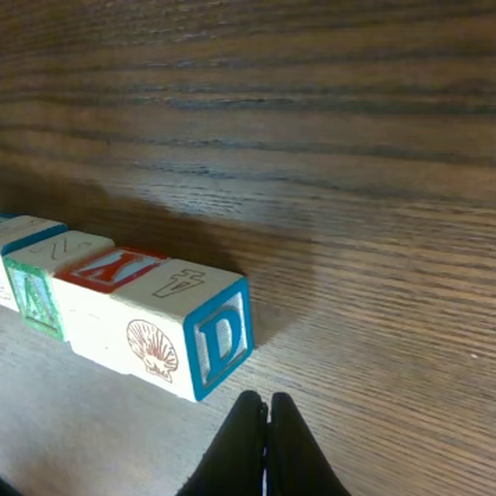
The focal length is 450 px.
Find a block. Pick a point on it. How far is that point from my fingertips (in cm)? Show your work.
Where the fingertips would meet: pixel (261, 414), depth ≈ 9.5 cm
Block: pixel (36, 261), depth ≈ 15.9 cm
Ahead = object depth - fingertip depth = 15.9 - 9.5 = 6.4 cm
Right of the fingertips ≈ -8.0 cm
Down from the fingertips ≈ -3.0 cm
Distance = √(ahead² + right² + down²) = √(6.4² + (-8.0)² + (-3.0)²) = 10.7 cm
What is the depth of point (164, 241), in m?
0.158
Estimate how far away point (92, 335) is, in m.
0.148
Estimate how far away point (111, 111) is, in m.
0.149
